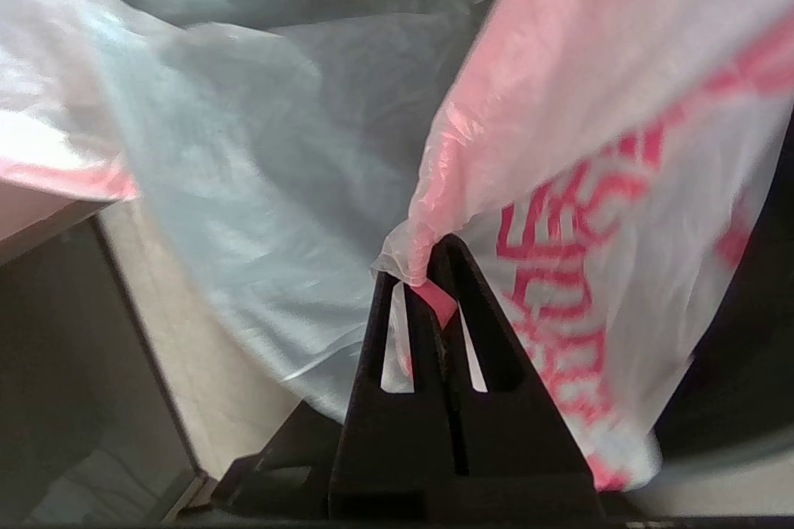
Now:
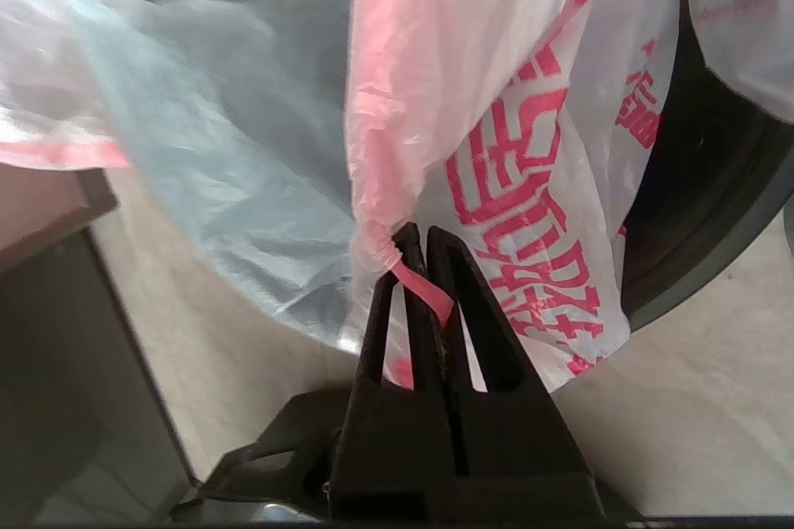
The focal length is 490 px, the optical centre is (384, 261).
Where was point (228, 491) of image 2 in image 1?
[240, 503]
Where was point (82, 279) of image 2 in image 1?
[90, 266]
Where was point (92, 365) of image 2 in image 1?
[99, 353]
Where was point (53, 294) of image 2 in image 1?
[61, 281]
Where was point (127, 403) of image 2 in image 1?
[134, 391]
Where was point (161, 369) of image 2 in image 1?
[169, 359]
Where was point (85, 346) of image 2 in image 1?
[93, 333]
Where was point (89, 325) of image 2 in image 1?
[96, 313]
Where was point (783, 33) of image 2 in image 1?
out of view
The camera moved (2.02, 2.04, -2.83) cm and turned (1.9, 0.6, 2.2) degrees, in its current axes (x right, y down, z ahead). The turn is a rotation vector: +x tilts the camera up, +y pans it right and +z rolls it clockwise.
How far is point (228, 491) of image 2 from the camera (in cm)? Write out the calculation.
In image 1: (240, 503)
Lens distortion: small
With the camera's turn undone = (240, 503) rotated by (-1.9, -0.6, -2.2) degrees = (242, 530)
Shift in y = 530 - 491 = 39 px
Pixels from centre = 530 - 261 = 269 px
Depth = (focal length · move down - pixels from centre · move ahead) / shift = (490 · 2.04 - 269 · (-2.83)) / 39 = (999.6 - (-761.27)) / 39 = 1760.87 / 39 = 45.2 cm
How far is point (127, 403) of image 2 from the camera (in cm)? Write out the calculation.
In image 1: (134, 391)
Lens distortion: small
With the camera's turn undone = (134, 391) rotated by (-1.9, -0.6, -2.2) degrees = (131, 419)
Shift in y = 419 - 403 = 16 px
Pixels from centre = 419 - 261 = 158 px
Depth = (focal length · move down - pixels from centre · move ahead) / shift = (490 · 2.04 - 158 · (-2.83)) / 16 = (999.6 - (-447.14)) / 16 = 1446.74 / 16 = 90.4 cm
